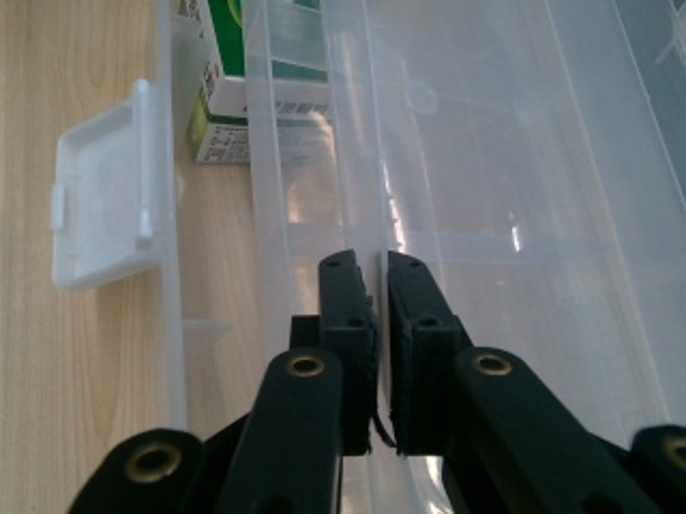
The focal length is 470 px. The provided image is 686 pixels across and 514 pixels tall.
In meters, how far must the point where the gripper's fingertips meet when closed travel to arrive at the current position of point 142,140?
0.104

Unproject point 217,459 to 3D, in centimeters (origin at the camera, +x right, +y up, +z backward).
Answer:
(-1.7, -2.7, -6.2)

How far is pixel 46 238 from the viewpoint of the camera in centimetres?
22.3

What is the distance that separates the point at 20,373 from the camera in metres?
0.200

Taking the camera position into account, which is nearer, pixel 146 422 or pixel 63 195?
pixel 63 195

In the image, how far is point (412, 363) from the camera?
79 millimetres

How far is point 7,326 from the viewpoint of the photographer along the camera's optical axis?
0.204 meters

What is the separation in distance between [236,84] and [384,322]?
177 millimetres

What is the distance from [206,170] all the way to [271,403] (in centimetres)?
23.8

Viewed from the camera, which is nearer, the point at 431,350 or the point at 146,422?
the point at 431,350

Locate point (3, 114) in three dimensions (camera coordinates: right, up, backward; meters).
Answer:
(-0.174, 0.073, -0.232)

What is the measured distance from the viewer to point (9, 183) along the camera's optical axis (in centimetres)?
22.3

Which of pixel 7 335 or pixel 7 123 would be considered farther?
pixel 7 123

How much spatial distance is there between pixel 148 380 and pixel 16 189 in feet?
0.376

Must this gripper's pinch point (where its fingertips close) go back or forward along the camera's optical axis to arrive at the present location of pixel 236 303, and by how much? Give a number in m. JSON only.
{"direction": "forward", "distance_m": 0.146}

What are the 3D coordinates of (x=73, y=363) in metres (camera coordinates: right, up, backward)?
(-0.125, -0.049, -0.212)

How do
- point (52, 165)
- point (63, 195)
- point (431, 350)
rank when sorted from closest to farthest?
point (431, 350), point (63, 195), point (52, 165)

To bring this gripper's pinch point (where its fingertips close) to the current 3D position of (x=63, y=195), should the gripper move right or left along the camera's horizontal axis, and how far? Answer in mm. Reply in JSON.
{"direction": "left", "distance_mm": 123}

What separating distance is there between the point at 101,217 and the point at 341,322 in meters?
0.142

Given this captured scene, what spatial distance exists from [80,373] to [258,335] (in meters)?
0.089

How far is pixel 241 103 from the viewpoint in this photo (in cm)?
24.3

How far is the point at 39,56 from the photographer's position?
25.0 cm

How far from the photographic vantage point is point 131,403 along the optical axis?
0.713 feet

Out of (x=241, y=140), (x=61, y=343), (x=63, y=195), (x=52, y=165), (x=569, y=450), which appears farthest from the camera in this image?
(x=241, y=140)

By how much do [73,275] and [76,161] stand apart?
2.14 inches

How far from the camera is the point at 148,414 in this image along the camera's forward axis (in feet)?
0.720

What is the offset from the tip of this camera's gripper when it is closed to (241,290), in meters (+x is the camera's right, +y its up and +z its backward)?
(-0.063, -0.012, -0.150)
